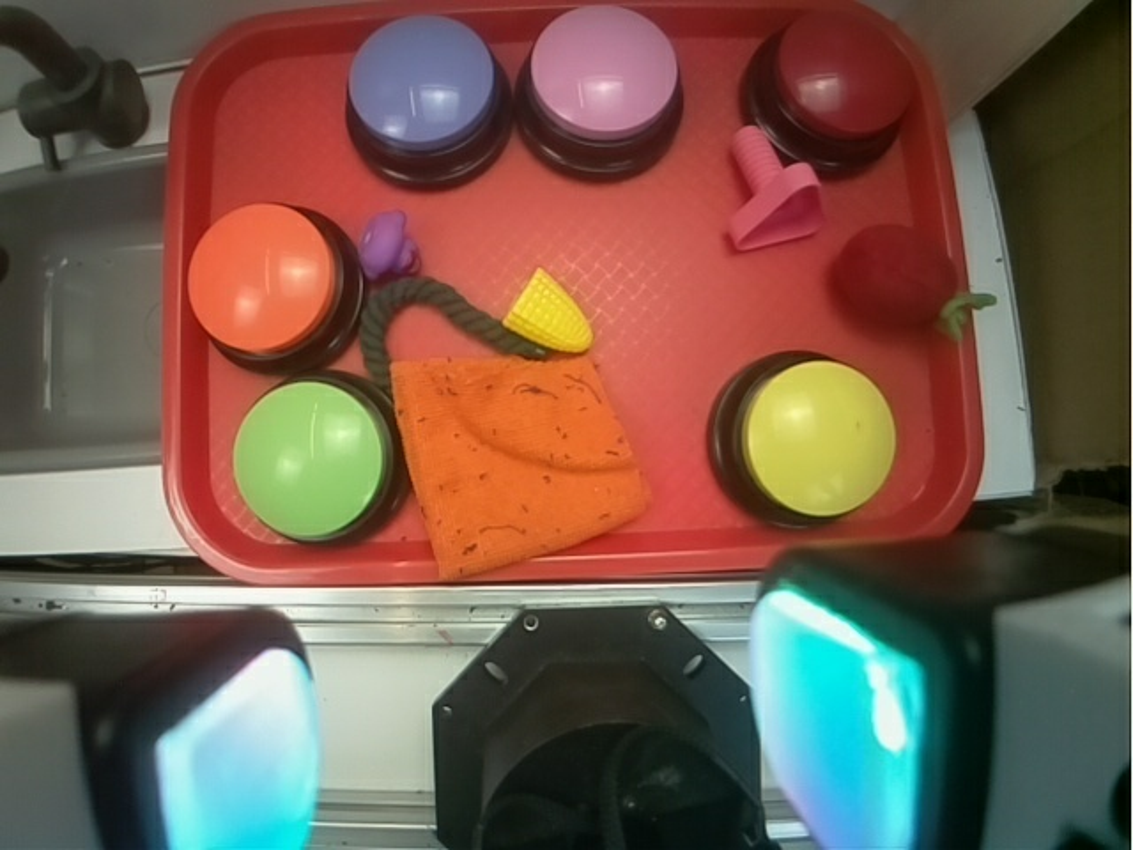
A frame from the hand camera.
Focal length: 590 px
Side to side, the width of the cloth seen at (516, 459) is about 10.0 centimeters.
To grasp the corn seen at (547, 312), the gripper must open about 2.8 centimeters.
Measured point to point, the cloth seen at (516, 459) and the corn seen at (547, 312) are 7.0 centimeters apart.
